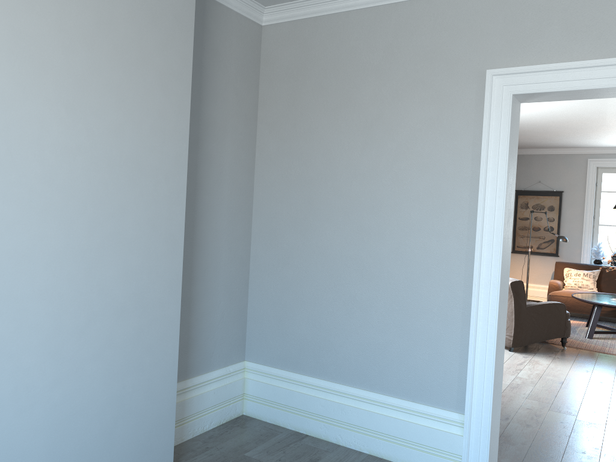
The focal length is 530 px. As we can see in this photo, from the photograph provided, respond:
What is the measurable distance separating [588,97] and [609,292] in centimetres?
659

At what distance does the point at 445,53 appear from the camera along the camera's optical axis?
9.70 feet

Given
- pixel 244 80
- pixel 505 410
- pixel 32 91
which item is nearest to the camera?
pixel 32 91

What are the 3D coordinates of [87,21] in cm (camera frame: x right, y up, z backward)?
(-91, 85, -220)

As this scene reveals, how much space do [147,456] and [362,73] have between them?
242 cm

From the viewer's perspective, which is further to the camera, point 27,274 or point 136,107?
point 136,107

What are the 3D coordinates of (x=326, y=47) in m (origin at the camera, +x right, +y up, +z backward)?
(0.12, 1.14, -3.36)

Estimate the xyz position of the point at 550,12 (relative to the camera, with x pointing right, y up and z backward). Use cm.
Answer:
(122, 108, -267)

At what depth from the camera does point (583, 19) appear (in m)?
2.60

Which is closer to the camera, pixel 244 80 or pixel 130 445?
pixel 130 445

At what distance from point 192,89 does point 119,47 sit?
785mm

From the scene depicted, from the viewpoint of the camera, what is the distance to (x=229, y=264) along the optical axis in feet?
11.5

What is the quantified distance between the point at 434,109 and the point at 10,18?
208cm

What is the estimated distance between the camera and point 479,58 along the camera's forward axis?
9.37 ft

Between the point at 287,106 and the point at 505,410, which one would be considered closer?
the point at 287,106

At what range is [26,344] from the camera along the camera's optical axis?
6.78 feet

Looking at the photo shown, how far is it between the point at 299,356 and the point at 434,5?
2264 mm

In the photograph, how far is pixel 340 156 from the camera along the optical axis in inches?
130

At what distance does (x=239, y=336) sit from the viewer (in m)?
3.62

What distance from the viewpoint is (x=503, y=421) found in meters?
3.76

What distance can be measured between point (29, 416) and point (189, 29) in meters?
1.91

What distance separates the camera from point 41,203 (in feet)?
6.84

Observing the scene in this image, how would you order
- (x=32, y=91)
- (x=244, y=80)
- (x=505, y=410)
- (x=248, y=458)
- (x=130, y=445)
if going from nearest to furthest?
(x=32, y=91), (x=130, y=445), (x=248, y=458), (x=244, y=80), (x=505, y=410)
